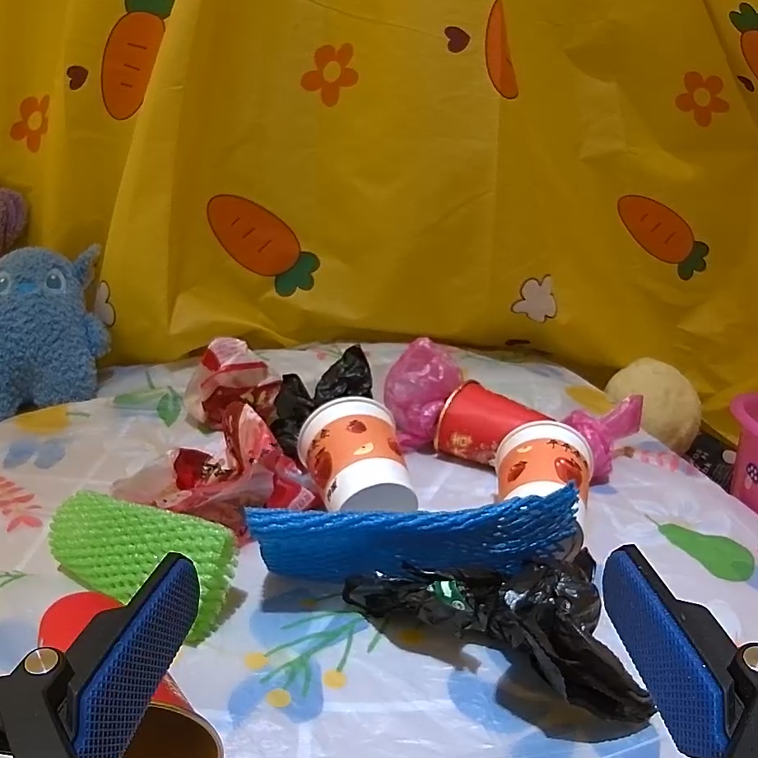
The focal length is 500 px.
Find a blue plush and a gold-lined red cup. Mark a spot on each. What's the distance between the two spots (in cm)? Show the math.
Blue plush: pixel (30, 341), depth ≈ 41.1 cm
Gold-lined red cup: pixel (473, 423), depth ≈ 39.9 cm
Offset across the image ≈ 45.0 cm
Depth offset = 41.1 - 39.9 = 1.2 cm
Straight-line distance = √(offset across the image² + depth offset²) = √(45.0² + 1.2²) = 45.0 cm
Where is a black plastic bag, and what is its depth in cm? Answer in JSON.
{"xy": [541, 612], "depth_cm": 20.6}
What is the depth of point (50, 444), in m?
0.379
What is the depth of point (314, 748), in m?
0.176
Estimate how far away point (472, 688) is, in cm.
21.3
